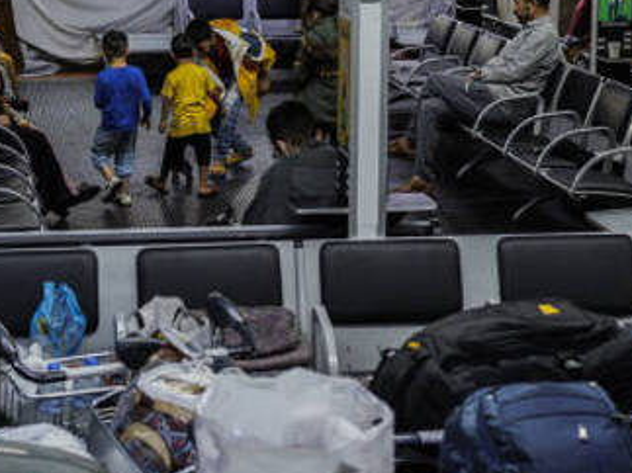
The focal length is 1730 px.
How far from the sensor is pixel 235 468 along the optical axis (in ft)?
11.5

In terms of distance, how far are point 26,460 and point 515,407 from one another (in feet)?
3.48

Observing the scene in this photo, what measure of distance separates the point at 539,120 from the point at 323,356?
5856 millimetres

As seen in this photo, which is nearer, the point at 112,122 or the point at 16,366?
the point at 16,366

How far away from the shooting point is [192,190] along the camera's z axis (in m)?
12.2

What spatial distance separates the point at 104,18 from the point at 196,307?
13.0m

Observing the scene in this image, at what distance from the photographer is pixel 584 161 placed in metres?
10.8

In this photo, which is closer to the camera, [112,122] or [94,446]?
[94,446]

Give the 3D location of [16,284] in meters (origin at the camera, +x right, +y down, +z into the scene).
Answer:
(-1.02, 0.16, 5.90)

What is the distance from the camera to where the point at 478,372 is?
4683 mm

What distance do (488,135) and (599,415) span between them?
8.11 meters

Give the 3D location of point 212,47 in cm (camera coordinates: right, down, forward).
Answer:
(-71, -130, 1184)

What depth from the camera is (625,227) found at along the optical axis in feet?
28.8

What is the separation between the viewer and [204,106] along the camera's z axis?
11.3 metres

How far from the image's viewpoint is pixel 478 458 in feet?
12.3

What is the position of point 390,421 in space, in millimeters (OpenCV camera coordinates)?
(150, 375, 3549)

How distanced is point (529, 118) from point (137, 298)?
5.68m

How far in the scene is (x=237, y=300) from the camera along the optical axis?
6020 mm

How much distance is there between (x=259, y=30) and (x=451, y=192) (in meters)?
6.18

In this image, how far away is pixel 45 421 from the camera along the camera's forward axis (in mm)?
4951
